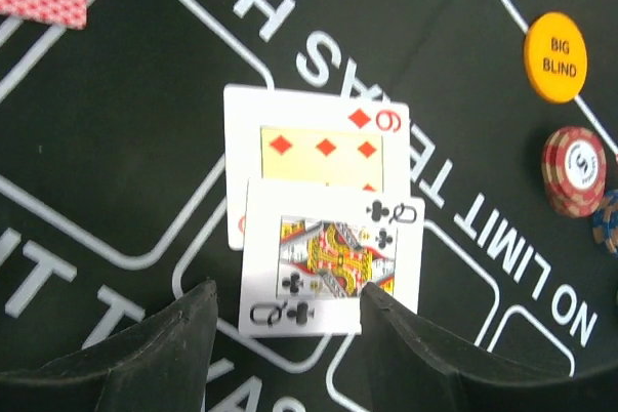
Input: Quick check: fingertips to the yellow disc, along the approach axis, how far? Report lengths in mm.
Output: approximately 144 mm
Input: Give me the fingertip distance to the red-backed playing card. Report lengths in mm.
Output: approximately 123 mm
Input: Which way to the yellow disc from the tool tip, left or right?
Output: right
